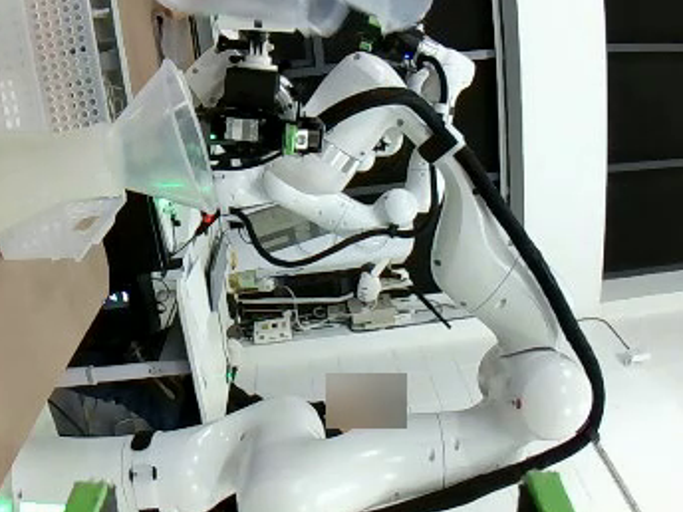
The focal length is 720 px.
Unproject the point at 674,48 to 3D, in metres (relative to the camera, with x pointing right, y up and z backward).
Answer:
(2.342, 1.480, -4.568)

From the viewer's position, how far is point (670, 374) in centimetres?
417.2

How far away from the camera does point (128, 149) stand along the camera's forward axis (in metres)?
0.426

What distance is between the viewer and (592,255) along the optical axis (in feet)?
16.473

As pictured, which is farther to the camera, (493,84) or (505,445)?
(493,84)

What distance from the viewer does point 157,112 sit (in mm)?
423

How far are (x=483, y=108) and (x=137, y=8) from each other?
3535 mm

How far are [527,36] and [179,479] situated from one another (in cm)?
421.0

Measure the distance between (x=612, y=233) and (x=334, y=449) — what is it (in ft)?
15.546

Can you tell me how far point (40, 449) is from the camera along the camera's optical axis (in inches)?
32.65

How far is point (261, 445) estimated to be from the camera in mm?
821

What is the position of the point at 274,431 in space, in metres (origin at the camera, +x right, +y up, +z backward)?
(-0.079, -0.209, -0.835)

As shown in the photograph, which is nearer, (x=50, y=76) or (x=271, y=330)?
(x=50, y=76)

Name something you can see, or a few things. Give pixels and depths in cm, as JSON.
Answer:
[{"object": "flask", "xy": [2, 183], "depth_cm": 40.9}]

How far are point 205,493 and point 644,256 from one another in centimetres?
501.9

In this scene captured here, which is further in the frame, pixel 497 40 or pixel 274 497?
pixel 497 40

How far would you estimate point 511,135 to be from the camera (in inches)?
188.18

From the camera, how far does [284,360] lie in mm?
4765
